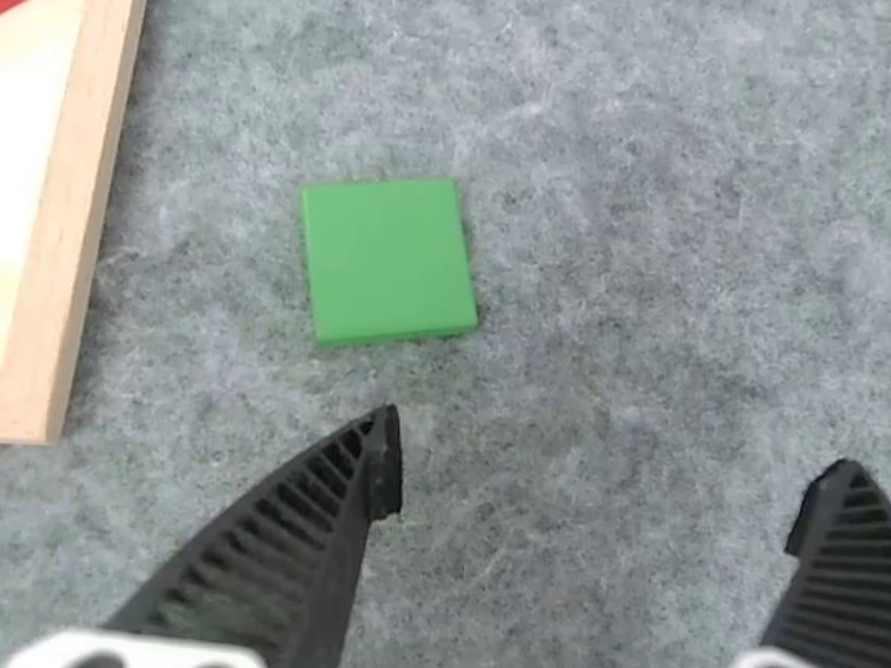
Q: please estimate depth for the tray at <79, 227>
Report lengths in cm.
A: about 14.5 cm
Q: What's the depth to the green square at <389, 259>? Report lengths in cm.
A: about 15.6 cm
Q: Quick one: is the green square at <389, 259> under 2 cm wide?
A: nope
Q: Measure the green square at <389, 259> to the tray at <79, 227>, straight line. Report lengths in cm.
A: about 6.4 cm
